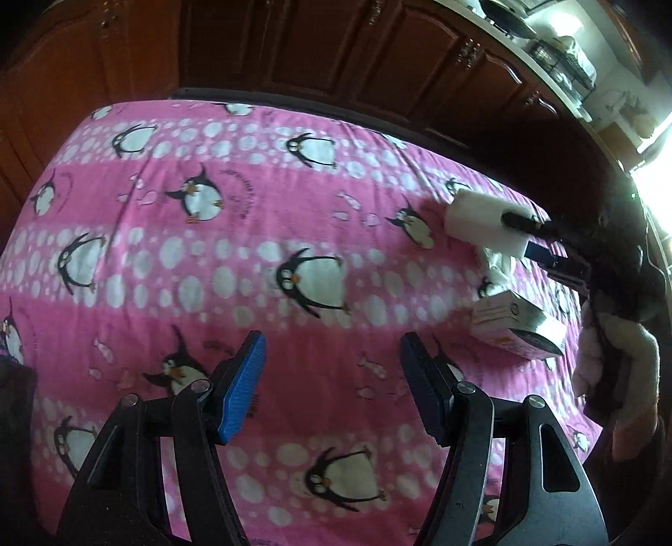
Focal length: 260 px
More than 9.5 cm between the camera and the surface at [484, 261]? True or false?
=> True.
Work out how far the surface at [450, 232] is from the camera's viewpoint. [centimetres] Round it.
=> About 24 cm.
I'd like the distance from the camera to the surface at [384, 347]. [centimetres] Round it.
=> About 18 cm.
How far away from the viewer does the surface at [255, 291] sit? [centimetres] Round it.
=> About 17 cm.
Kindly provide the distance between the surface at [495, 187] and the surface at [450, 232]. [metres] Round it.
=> About 0.19 m.
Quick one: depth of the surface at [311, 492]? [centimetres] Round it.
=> About 12 cm.
